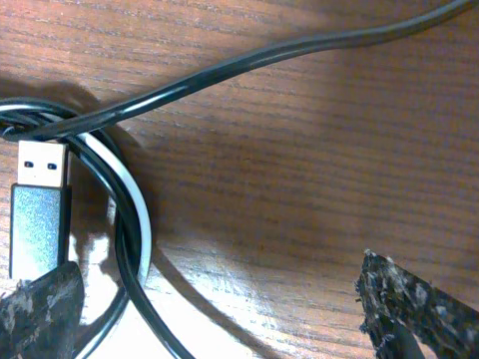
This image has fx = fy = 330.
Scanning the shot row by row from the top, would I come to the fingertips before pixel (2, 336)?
yes
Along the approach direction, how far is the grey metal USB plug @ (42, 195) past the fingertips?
1.3 cm
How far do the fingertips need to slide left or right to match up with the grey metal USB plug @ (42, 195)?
5.1 cm left
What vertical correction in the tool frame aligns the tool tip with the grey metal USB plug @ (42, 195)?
2.6 cm up
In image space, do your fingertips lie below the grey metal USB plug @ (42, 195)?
yes
